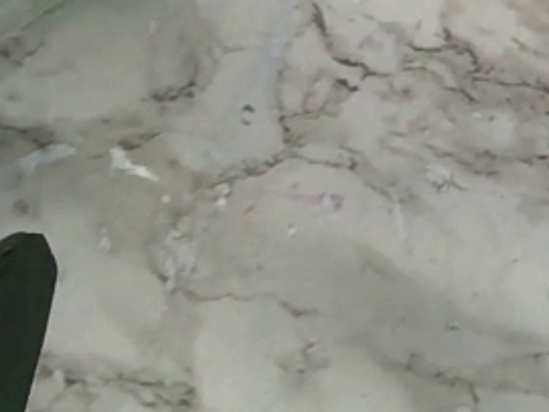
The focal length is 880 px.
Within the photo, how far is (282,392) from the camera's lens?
285 mm

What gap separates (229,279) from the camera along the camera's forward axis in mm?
282

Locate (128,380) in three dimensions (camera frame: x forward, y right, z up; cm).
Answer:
(29.7, -4.7, -5.7)

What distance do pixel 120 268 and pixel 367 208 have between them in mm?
84

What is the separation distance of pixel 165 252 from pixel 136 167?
29mm

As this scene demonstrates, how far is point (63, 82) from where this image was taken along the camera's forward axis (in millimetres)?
285

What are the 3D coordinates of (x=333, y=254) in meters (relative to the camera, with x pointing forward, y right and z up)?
(0.273, 0.019, -0.015)

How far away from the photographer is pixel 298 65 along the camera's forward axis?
265mm

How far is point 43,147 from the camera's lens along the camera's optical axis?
290 mm

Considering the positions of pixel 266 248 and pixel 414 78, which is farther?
pixel 266 248

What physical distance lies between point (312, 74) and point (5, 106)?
103mm

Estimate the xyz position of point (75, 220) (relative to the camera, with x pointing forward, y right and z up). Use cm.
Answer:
(29.2, -6.4, -0.4)

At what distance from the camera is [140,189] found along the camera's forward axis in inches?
11.20

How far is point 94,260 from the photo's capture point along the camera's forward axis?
0.960 ft

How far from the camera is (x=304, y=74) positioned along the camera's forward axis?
265mm

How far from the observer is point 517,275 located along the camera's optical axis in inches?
10.23

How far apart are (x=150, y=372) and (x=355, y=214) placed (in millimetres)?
87

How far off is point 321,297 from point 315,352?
18mm

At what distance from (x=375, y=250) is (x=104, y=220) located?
8.8 centimetres
